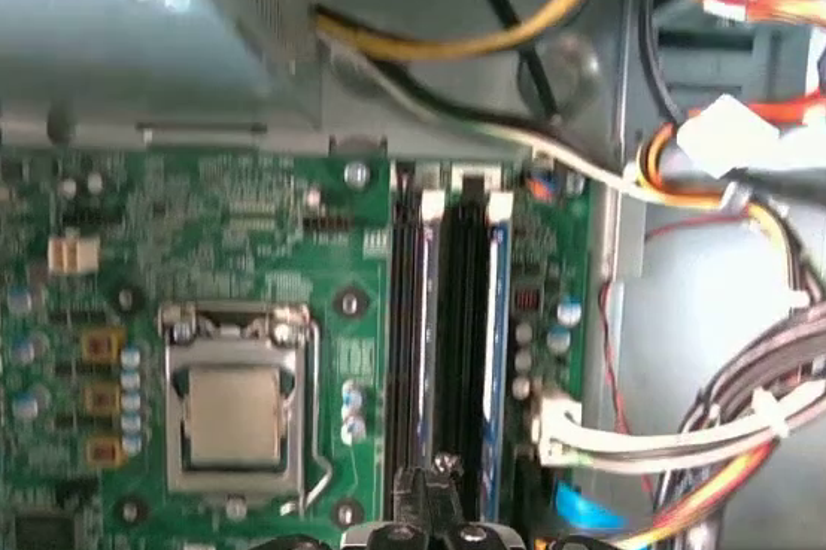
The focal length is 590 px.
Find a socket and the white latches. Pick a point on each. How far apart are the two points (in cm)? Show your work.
Socket: pixel (234, 410), depth: about 19.7 cm
White latches: pixel (431, 207), depth: about 18.2 cm
Difference in the image plane: about 9.3 cm
Depth difference = 19.7 - 18.2 = 1.5 cm
Straight-line distance = sqrt(difference in the image plane^2 + depth difference^2) = sqrt(9.3^2 + 1.5^2) = 9.4 cm
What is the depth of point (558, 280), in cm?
20.1
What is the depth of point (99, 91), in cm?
13.9
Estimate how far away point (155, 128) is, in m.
0.20
